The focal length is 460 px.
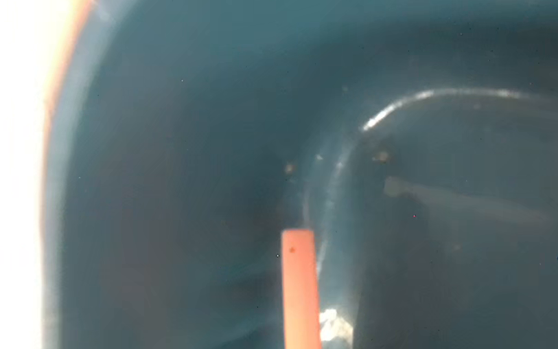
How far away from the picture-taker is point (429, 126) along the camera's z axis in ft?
0.33

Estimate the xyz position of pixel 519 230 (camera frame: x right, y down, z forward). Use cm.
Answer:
(5.2, 1.1, 9.3)

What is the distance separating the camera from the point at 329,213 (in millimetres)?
121

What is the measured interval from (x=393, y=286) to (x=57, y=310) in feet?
0.25

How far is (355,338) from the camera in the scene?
0.12 m

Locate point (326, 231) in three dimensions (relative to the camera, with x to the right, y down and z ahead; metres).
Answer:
(0.013, 0.015, 0.123)

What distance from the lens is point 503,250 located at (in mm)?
96

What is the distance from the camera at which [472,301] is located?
0.10 meters

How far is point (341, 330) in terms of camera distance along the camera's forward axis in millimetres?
124

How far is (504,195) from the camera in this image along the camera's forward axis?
9.5 centimetres

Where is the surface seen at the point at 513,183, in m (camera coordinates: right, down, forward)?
(0.050, 0.002, 0.093)

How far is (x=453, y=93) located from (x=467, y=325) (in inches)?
1.97

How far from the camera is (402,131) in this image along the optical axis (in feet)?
0.34

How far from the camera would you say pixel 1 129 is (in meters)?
0.23
